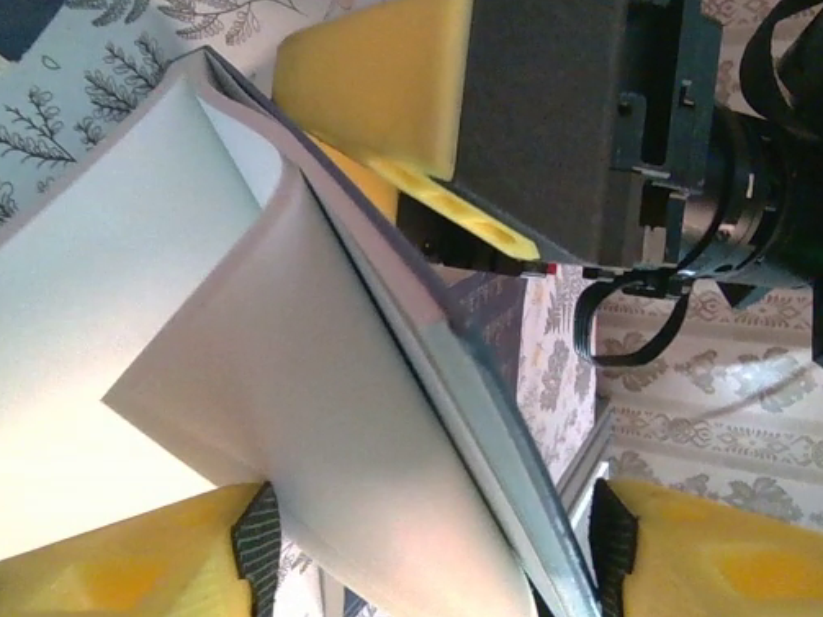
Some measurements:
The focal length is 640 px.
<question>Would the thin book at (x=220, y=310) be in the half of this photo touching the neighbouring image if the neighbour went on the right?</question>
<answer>no</answer>
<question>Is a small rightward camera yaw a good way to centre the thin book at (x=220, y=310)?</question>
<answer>no</answer>
